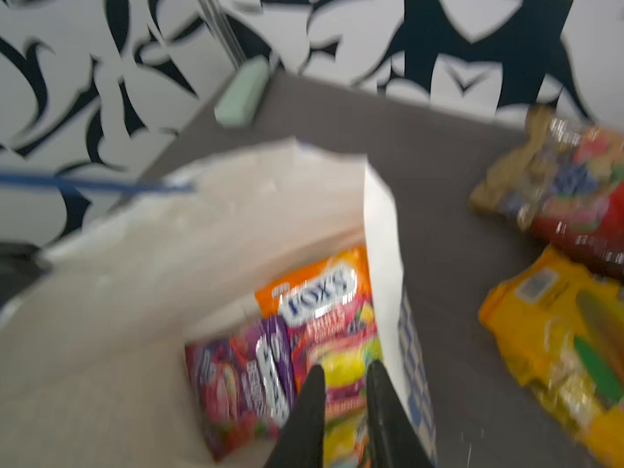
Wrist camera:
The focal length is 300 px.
[request] From the yellow-orange packet at x=608, y=364, is the gripper toward the right or left edge of the image? Answer in JSON.
[reply] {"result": "left"}
[request] Judging by the image, which way, down or up, should the yellow-orange packet at x=608, y=364 go to reach the red-gold packet at x=608, y=198? Answer in JSON.
[reply] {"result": "up"}
[request] is the robot's hand on the left or right of the red-gold packet at x=608, y=198 in this shot? Answer in JSON.
[reply] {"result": "left"}
